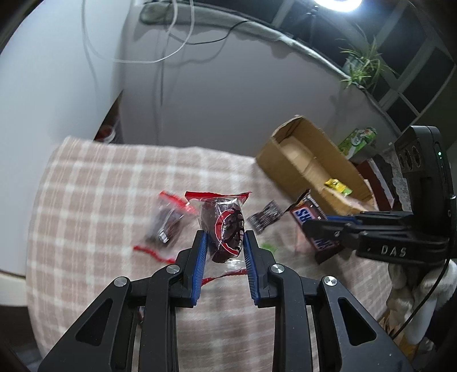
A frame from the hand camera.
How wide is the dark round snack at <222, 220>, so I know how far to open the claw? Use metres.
0.024
